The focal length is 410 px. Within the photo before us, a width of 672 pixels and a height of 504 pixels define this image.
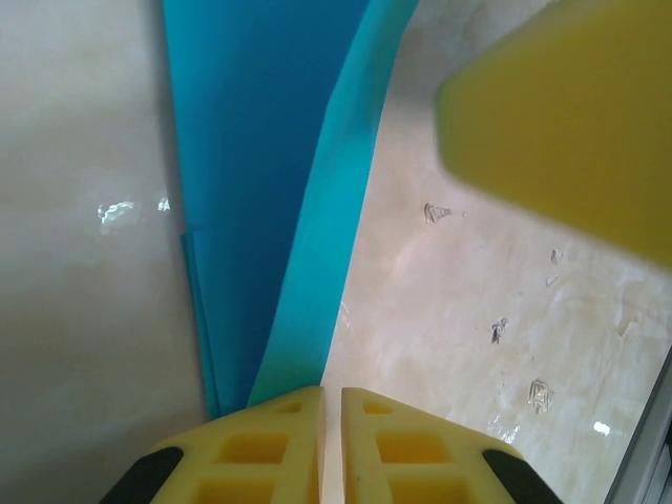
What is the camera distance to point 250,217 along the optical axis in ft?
0.266

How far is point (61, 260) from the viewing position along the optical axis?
0.064 m

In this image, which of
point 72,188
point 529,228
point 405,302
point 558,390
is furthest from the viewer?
point 558,390

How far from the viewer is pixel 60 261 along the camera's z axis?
6.4 centimetres

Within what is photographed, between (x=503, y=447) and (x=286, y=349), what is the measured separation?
0.146 ft

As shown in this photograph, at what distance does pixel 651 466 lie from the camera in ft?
0.878

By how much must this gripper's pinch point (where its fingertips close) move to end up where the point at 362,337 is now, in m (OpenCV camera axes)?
(0.008, -0.013, 0.011)

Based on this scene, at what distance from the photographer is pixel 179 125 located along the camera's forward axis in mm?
73

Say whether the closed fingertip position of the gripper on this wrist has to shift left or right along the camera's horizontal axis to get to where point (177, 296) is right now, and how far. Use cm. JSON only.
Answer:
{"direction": "left", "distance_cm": 2.9}

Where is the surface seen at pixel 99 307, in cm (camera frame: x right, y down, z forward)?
(-3.8, 0.9, 6.8)

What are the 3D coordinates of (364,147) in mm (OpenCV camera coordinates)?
(9, -26, 100)

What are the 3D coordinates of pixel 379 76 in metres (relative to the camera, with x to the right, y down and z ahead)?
(0.013, -0.045, 0.103)

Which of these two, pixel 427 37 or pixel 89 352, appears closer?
pixel 89 352

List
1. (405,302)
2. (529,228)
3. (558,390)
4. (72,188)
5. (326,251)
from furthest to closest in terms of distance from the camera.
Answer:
(558,390), (529,228), (405,302), (326,251), (72,188)

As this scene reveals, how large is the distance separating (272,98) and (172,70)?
0.019 meters

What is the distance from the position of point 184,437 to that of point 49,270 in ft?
0.111

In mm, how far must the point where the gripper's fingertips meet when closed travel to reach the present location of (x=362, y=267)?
34

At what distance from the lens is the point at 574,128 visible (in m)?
0.047

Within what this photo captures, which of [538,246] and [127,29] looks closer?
[127,29]

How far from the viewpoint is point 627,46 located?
0.131ft

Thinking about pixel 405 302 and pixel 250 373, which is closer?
pixel 250 373

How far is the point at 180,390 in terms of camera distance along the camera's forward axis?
0.251 ft

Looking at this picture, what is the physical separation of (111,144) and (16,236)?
0.020m

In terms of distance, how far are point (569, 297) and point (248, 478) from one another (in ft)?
0.557

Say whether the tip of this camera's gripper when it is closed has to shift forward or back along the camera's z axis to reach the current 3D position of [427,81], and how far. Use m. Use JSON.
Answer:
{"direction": "forward", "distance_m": 0.024}

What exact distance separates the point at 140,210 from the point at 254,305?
1.09 inches

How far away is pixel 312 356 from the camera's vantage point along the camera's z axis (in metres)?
0.092
